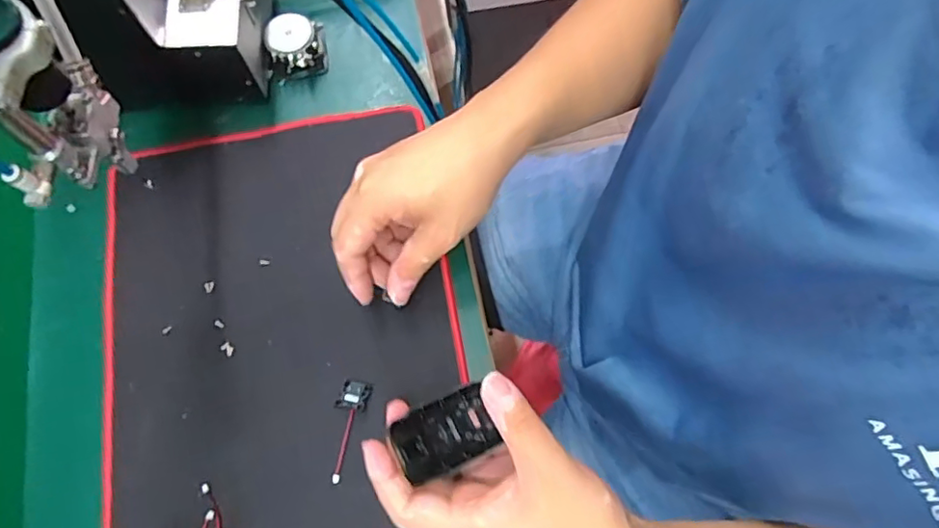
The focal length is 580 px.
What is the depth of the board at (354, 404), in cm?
41.8
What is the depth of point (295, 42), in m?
0.497
